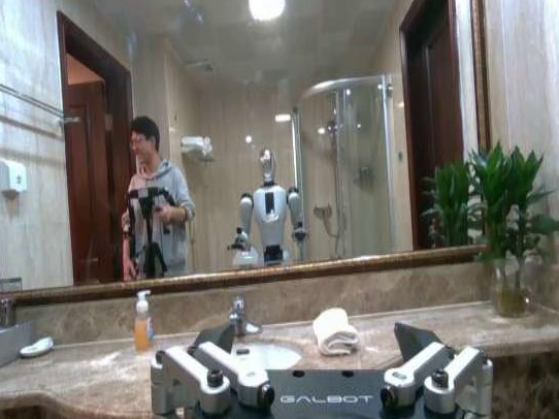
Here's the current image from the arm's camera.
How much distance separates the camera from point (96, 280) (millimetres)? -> That's 2621 millimetres.
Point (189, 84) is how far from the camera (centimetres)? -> Somewhere near 342.4 centimetres.
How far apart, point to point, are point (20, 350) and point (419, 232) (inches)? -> Approximately 90.2 inches.
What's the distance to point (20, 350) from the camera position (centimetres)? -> Looks like 132.0 centimetres.
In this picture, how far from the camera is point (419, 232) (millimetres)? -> The depth is 2378 millimetres.
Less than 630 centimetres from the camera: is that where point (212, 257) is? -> Yep.
